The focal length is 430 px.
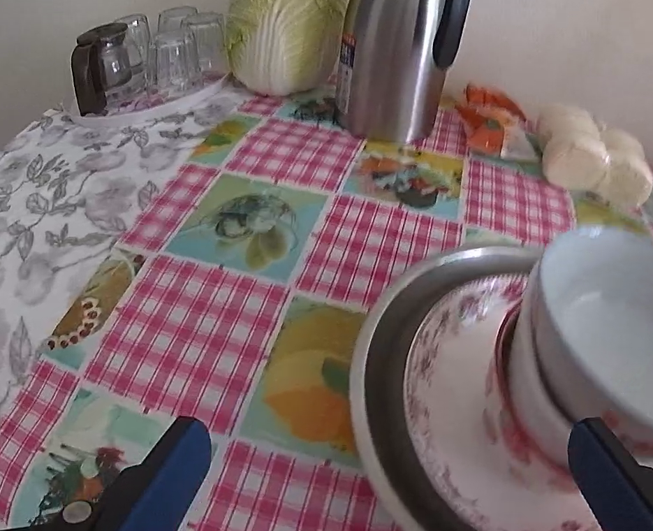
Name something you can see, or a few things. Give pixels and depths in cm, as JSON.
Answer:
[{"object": "cabbage", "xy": [288, 15], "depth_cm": 43.7}, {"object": "table", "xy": [221, 308], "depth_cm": 31.3}, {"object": "steel thermos jug", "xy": [406, 35], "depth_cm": 39.9}, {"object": "tray", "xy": [159, 106], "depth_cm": 50.8}]

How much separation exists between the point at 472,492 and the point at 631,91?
2.121 feet

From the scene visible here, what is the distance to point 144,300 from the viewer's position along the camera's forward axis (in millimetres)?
315

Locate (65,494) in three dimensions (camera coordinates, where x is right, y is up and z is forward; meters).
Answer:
(-0.169, -0.135, 0.204)

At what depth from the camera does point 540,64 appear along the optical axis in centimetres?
53.9

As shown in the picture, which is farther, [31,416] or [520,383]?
[31,416]

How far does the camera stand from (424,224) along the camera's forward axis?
0.388m

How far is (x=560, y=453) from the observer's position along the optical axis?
136 mm

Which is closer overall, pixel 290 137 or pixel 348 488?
pixel 348 488

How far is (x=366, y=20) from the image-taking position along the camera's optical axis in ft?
1.328

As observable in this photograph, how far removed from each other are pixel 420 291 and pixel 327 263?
0.111m

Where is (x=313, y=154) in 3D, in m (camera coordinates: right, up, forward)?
(-0.015, 0.120, 0.452)

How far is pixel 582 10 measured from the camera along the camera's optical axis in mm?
456

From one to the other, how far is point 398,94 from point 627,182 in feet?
0.942

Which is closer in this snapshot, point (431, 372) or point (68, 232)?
point (431, 372)

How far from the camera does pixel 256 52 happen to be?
0.476 metres

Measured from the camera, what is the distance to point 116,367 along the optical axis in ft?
0.897

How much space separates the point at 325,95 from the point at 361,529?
0.526m
